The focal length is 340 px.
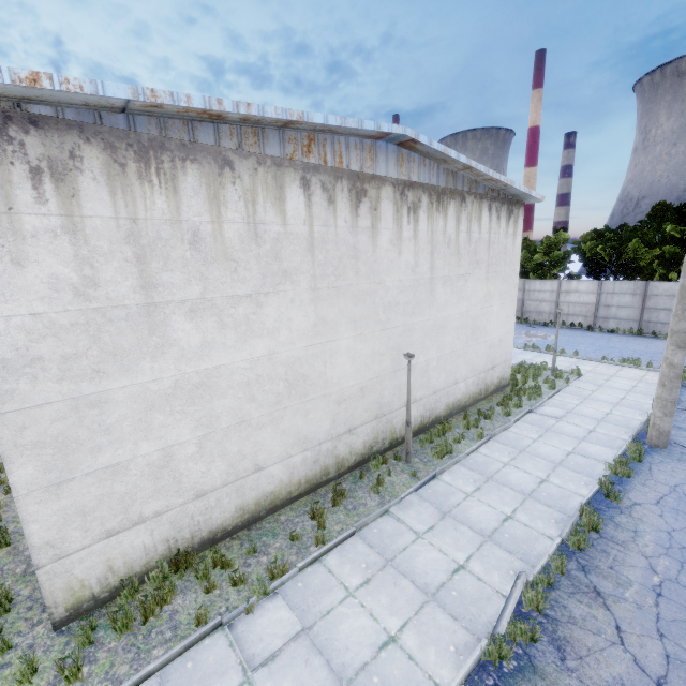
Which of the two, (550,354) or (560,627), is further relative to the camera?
(550,354)

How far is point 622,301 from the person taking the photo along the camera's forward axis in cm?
2550

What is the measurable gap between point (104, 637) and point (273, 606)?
2758mm

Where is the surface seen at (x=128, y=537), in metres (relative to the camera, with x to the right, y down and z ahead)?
(-3.94, 3.57, 6.29)

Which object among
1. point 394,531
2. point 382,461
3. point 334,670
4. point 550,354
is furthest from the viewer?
point 550,354

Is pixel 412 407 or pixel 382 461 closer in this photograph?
pixel 382 461

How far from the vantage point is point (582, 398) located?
14.3 m

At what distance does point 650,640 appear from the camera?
5336 millimetres

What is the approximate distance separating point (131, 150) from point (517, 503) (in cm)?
1072

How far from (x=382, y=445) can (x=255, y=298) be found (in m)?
6.14

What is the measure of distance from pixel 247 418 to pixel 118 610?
3655 millimetres

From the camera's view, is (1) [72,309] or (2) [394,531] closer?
(1) [72,309]

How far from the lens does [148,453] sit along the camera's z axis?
6289 mm

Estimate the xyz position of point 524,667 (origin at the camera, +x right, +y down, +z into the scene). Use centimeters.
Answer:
(268, 477, 505)

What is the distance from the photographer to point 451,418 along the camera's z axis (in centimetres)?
1290

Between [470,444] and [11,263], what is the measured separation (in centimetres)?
1162

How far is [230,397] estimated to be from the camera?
7.15 metres

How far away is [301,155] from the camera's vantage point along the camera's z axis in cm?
732

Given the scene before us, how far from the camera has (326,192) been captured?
7.86 m

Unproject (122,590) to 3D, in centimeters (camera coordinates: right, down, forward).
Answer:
(-406, 456, 632)

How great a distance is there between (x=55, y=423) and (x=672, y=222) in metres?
38.9

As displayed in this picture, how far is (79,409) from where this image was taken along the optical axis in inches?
217

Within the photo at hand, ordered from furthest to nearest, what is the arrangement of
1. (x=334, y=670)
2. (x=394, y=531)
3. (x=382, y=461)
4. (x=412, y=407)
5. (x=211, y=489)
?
1. (x=412, y=407)
2. (x=382, y=461)
3. (x=394, y=531)
4. (x=211, y=489)
5. (x=334, y=670)
